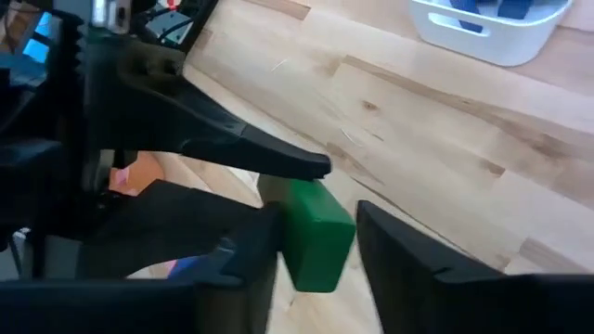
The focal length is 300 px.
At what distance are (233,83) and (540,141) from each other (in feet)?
1.306

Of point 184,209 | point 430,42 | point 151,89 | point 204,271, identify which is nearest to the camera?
point 204,271

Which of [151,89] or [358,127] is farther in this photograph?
[358,127]

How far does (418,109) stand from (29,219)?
334mm

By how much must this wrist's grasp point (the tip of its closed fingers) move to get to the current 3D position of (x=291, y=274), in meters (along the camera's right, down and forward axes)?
(-0.012, 0.015, -0.018)

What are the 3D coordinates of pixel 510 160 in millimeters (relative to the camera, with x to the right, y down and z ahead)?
(203, -5, 282)

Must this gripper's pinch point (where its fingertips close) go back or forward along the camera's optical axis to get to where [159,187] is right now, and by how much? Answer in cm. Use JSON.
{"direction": "forward", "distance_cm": 2.5}

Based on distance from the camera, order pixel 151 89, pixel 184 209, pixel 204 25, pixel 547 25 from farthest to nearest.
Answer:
1. pixel 204 25
2. pixel 547 25
3. pixel 184 209
4. pixel 151 89

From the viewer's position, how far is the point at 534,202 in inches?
10.49

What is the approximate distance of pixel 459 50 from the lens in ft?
1.043

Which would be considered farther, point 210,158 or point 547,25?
point 547,25

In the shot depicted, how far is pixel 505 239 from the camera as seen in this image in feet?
0.887

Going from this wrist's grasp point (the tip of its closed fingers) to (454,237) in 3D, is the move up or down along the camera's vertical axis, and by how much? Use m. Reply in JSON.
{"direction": "down", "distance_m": 0.052}

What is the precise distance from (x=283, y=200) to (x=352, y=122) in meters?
0.279

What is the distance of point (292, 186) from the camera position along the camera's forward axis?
0.340ft

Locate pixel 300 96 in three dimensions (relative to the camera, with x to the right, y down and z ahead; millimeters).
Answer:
(7, -94, 412)

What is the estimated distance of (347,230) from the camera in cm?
8.4

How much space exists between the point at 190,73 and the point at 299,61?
22.2 cm

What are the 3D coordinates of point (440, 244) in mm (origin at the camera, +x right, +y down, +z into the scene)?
(35, 19, 73)

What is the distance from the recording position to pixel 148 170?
472 mm

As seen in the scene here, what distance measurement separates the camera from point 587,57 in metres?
0.271

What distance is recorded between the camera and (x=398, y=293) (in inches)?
2.93

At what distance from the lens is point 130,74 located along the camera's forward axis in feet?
0.284

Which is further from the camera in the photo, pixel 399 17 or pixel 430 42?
pixel 399 17

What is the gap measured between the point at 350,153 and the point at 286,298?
0.189m

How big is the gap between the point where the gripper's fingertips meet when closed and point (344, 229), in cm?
2.5

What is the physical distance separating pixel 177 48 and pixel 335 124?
1.127 feet
